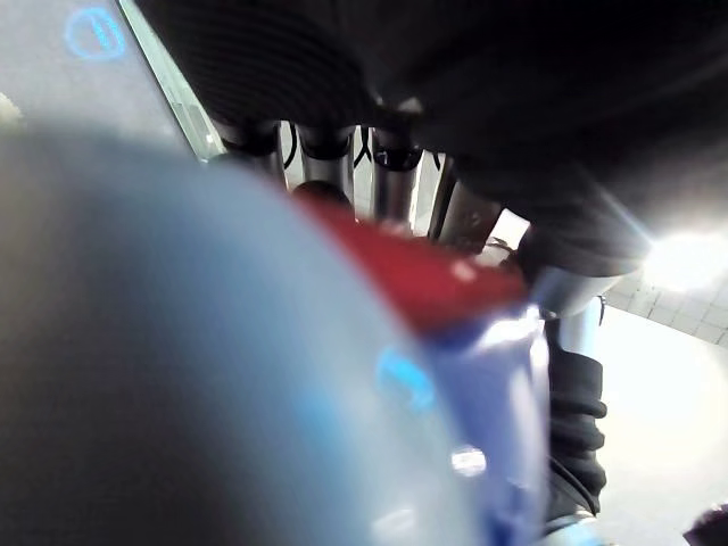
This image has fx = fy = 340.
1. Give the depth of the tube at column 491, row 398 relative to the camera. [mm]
89 millimetres
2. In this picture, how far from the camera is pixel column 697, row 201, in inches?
1.9 inches
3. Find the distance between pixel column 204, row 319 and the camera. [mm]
54 millimetres
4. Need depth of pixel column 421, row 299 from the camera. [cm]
10.7 centimetres
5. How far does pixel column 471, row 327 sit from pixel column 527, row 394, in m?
0.030 metres
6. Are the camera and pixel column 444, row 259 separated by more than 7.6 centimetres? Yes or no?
yes
